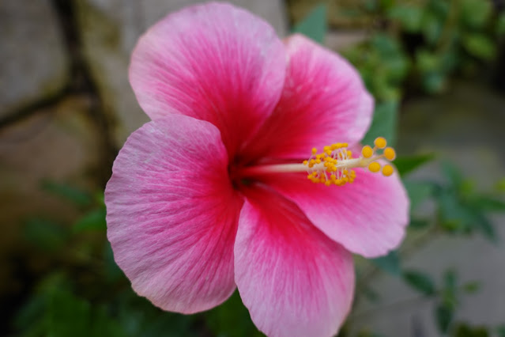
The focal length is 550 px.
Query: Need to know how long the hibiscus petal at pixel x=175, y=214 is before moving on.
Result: 65 millimetres
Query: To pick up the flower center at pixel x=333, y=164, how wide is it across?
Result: 15 millimetres
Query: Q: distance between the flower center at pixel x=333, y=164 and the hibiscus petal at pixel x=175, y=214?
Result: 60 millimetres
